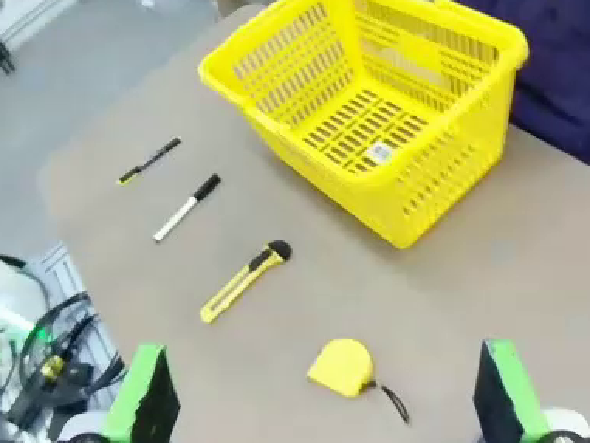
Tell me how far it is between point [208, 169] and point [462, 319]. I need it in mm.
About 471mm.
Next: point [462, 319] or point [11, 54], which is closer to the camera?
Point [462, 319].
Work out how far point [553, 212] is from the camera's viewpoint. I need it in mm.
About 616mm.
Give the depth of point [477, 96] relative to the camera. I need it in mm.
About 511mm.
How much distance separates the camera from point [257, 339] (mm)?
About 670mm.
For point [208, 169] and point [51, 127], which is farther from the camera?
Point [51, 127].
